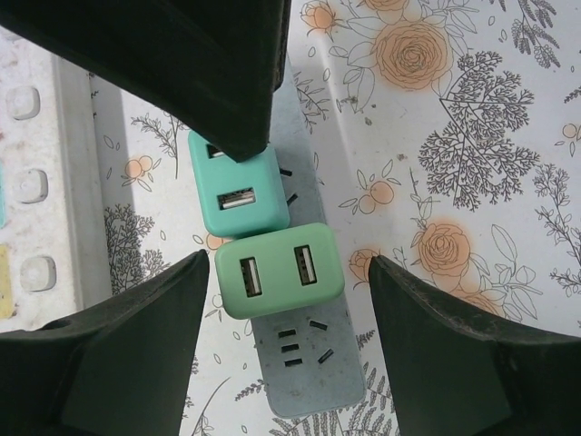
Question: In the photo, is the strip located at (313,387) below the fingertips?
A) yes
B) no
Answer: A

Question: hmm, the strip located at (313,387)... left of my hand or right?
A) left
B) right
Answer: B

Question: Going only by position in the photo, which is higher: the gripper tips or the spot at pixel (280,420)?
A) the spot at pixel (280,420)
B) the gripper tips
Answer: B

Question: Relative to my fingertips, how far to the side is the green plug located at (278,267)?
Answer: Left 3 mm.

